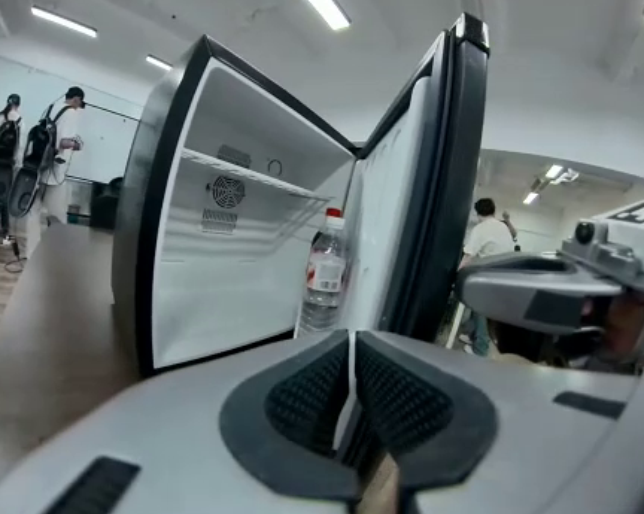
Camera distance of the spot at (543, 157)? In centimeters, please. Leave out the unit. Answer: 154.5
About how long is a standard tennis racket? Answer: A standard adult tennis racket is about 69 centimeters (27 inches) long.
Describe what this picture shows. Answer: A gripper with dark jaws faces an open mini fridge with a bottle at its door side, in a room with a few people in the background.
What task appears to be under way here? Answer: The gripper seems to be putting a bottle into a small fridge or taking it out.
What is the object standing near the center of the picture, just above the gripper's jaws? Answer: A clear plastic bottle with a red cap
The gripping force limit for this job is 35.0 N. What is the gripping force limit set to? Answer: 35.0 N
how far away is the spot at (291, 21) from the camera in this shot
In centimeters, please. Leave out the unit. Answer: 228.4
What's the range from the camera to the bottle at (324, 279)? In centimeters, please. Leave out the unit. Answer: 46.5
